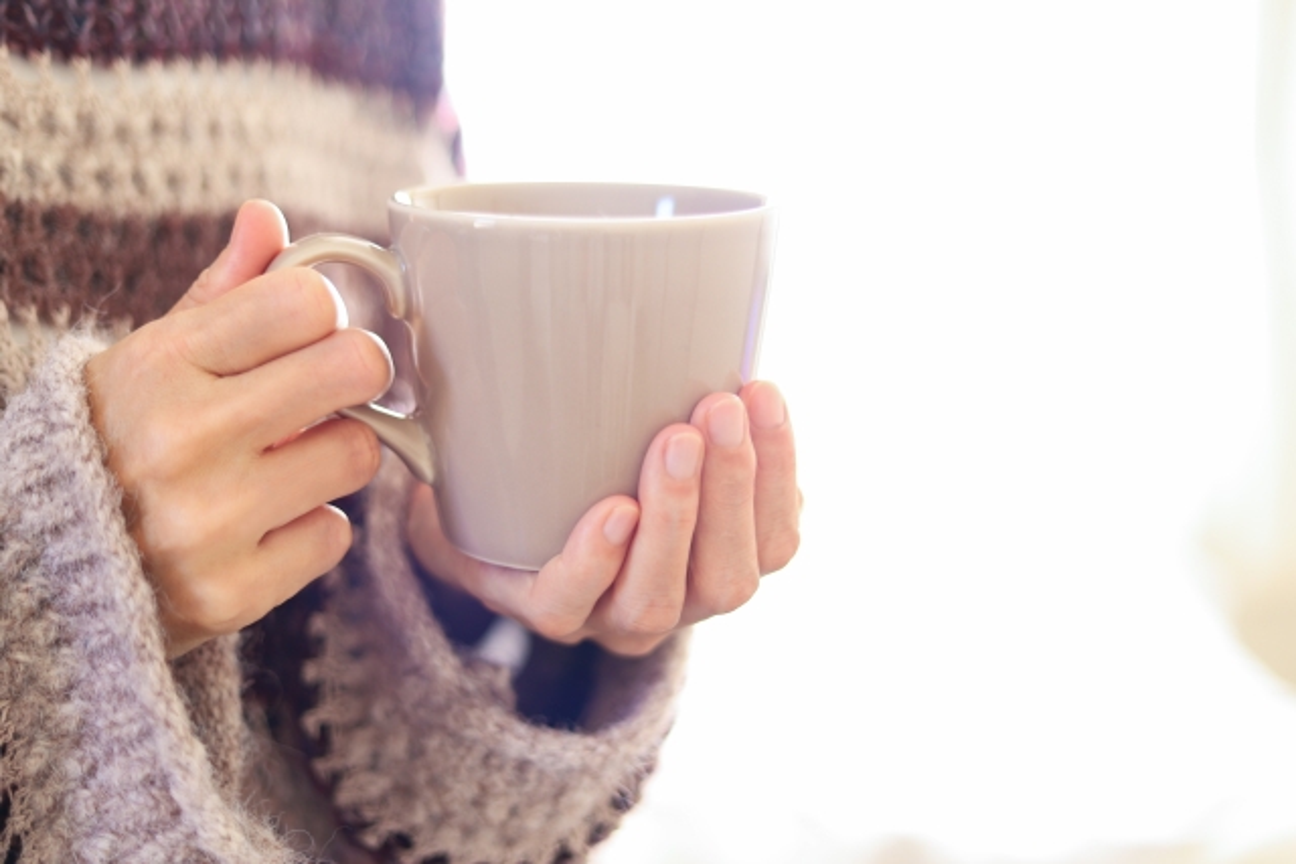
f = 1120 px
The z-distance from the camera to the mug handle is 0.264 meters.
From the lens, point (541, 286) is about 0.235 meters away.
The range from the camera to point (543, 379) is 0.245 meters.
